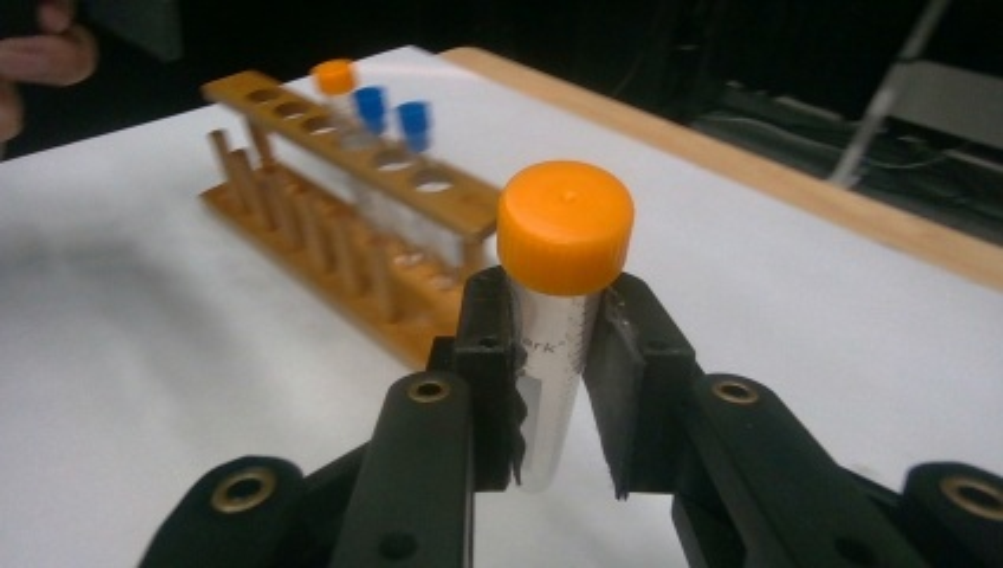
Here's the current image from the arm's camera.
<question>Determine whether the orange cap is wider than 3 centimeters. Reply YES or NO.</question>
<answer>NO</answer>
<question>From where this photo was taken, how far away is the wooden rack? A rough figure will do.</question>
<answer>27 centimeters</answer>
